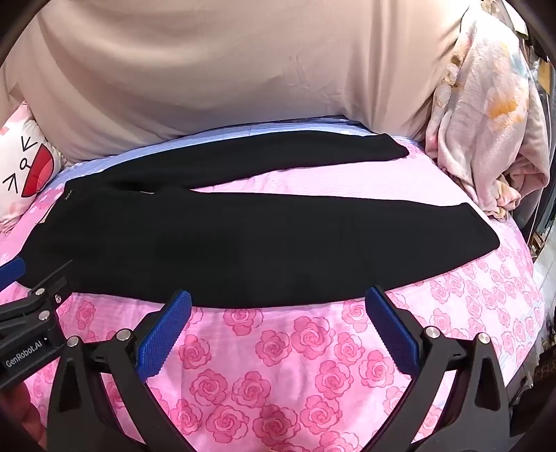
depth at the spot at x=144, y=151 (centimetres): 42
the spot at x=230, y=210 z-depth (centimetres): 24
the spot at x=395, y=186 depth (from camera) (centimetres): 30
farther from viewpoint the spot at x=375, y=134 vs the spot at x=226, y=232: spot at x=375, y=134
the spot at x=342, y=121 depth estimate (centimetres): 48
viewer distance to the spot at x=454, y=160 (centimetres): 34
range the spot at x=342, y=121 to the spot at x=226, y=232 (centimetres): 44
